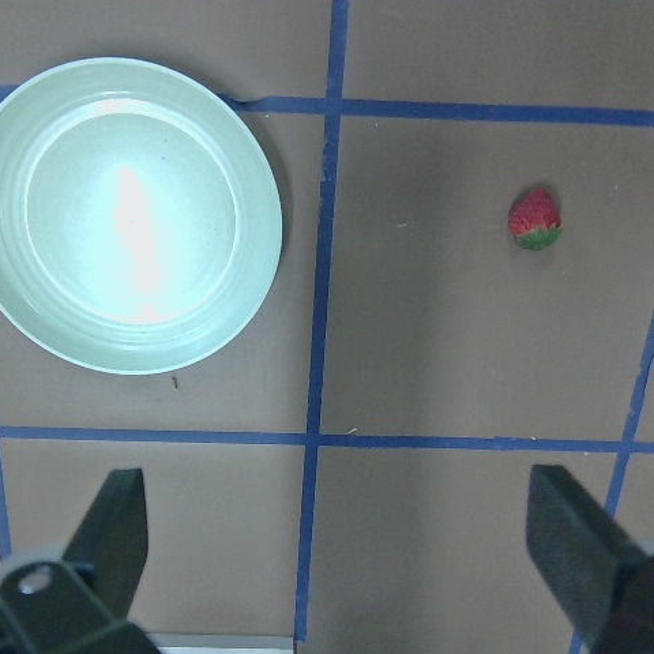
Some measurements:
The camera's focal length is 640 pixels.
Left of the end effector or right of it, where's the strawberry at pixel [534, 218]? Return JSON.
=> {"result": "right"}
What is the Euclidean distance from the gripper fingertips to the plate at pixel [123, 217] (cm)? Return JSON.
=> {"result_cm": 29.9}
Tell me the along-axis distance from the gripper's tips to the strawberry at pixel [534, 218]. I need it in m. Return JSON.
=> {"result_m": 0.257}
